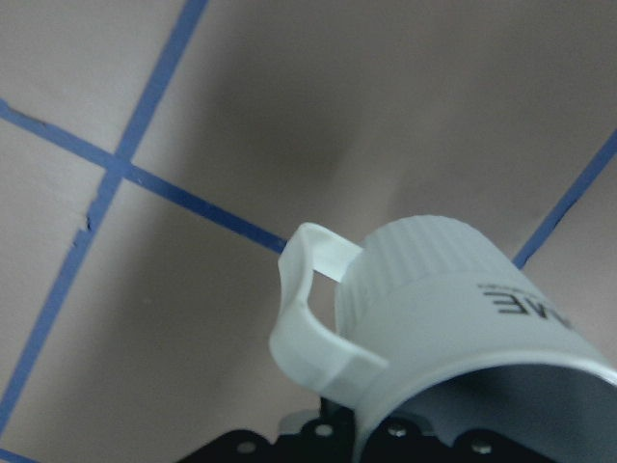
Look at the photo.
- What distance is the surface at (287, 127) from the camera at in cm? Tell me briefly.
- Looks like 26.0 cm.
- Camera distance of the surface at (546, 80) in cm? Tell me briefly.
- Maybe 25.9 cm.
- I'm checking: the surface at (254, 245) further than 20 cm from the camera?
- Yes.
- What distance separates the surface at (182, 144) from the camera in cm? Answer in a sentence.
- The depth is 25.9 cm.
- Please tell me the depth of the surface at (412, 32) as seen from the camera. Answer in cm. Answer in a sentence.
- The camera is 24.7 cm from the surface at (412, 32).
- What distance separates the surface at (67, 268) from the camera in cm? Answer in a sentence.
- That's 28.0 cm.
